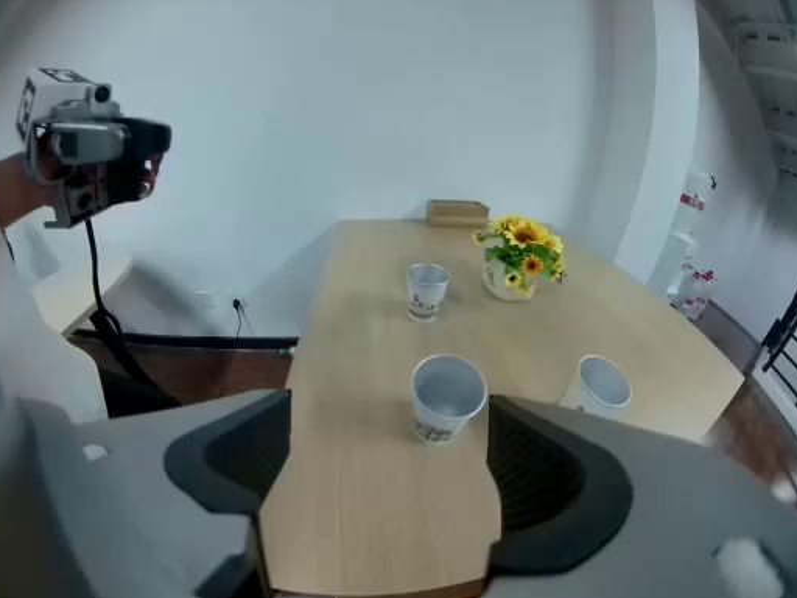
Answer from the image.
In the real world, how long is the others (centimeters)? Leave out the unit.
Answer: 9.8
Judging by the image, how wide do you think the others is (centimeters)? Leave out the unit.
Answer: 6.6
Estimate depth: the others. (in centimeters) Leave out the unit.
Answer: 38.5
